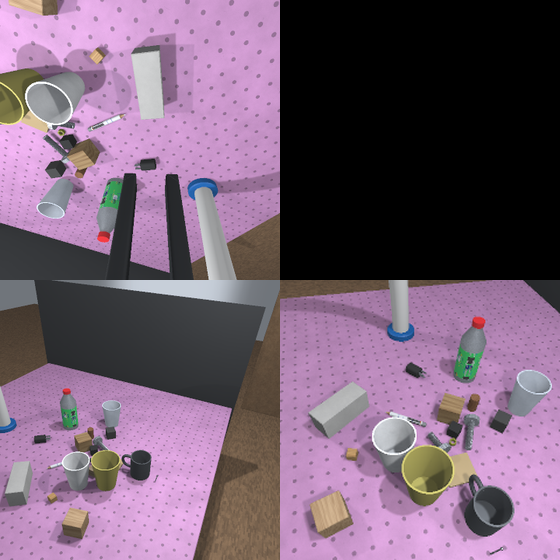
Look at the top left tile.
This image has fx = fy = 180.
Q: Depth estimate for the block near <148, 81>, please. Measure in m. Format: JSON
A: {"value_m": 0.340}
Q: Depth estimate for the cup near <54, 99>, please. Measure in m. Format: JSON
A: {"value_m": 0.400}
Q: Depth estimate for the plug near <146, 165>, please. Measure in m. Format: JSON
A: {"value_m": 0.510}
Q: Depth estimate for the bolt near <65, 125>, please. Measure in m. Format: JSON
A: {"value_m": 0.459}
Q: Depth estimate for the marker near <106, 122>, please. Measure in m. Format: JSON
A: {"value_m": 0.460}
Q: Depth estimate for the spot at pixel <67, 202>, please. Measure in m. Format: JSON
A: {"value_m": 0.573}
